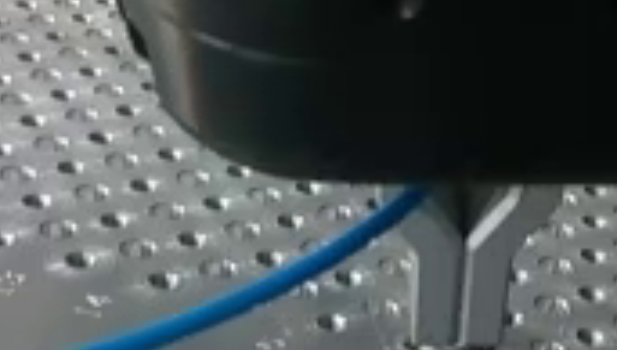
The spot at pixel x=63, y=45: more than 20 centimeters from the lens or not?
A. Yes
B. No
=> A.
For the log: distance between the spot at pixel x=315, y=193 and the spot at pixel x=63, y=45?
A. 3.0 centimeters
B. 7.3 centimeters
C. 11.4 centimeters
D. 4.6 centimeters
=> C.
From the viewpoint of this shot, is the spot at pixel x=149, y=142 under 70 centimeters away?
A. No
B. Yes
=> B.
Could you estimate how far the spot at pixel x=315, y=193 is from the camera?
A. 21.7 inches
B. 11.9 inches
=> B.
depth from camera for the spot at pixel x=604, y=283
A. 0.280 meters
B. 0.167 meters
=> A.
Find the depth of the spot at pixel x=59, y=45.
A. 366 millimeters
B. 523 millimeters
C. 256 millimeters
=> A.
